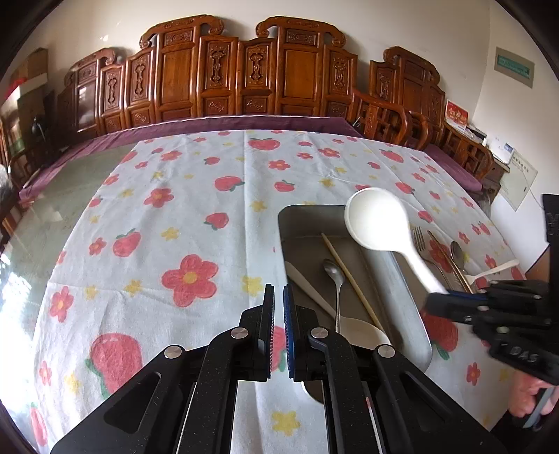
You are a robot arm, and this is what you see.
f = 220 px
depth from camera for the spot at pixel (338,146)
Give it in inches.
I'd say 20.8 in.
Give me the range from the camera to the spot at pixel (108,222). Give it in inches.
Somewhere near 10.9 in.
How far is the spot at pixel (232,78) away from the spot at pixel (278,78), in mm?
Roughly 253 mm in a straight line.
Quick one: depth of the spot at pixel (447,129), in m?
About 1.070 m.
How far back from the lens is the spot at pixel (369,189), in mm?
Looks like 178 mm.
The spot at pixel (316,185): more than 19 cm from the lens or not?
yes
